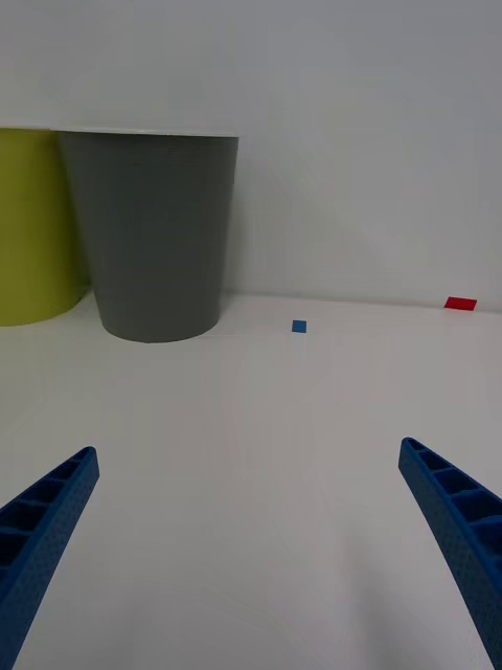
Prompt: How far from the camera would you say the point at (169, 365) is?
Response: From where the picture was taken, the point at (169, 365) is about 44.8 cm away.

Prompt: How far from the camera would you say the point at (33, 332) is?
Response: From where the picture was taken, the point at (33, 332) is about 50.6 cm away.

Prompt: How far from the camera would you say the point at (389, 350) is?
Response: From where the picture was taken, the point at (389, 350) is about 50.0 cm away.

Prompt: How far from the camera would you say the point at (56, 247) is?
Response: From where the picture was taken, the point at (56, 247) is about 51.9 cm away.

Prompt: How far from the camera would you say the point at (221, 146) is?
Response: From where the picture was taken, the point at (221, 146) is about 41.0 cm away.

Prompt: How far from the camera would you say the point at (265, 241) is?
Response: From where the picture was taken, the point at (265, 241) is about 61.2 cm away.

